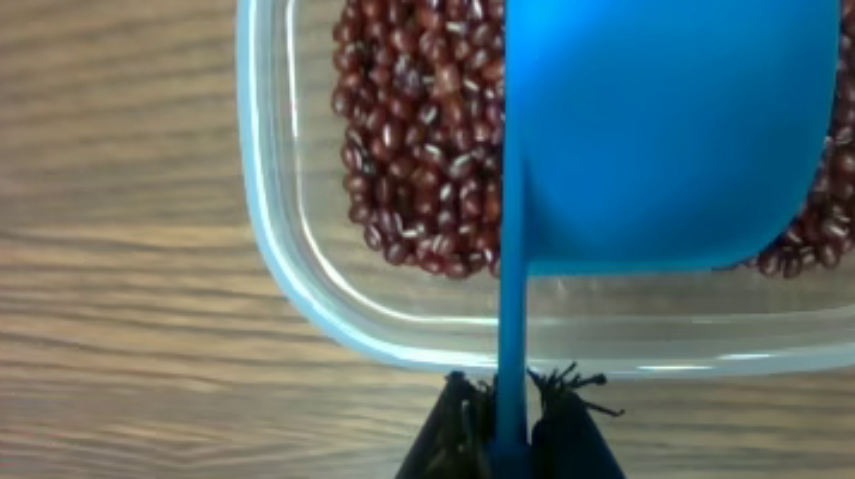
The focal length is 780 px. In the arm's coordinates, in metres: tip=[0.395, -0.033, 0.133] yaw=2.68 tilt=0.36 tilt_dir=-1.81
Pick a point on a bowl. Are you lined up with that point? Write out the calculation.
Bowl: pixel (678, 341)
Going straight down, the gripper lands at: (572, 221)
Gap right in the picture ≈ 0.025 m
Gap up in the picture ≈ -0.015 m
Picture right, in the arm's axes = (cos(yaw), sin(yaw)) = (cos(2.68), sin(2.68)) = (-0.895, 0.445)
Picture up, in the arm's axes = (-sin(yaw), cos(yaw)) = (-0.445, -0.895)
Move = gap right × picture right + gap up × picture up = 0.025 × (-0.895, 0.445) + (-0.015) × (-0.445, -0.895) = (-0.016, 0.025) m
New position = tip + move = (0.395, -0.033) + (-0.016, 0.025) = (0.379, -0.008) m
Distance to move = √((-0.016)² + 0.025²) = 0.030 m
Lined up (within 0.02 m)? 0.030 ≥ 0.02, so no
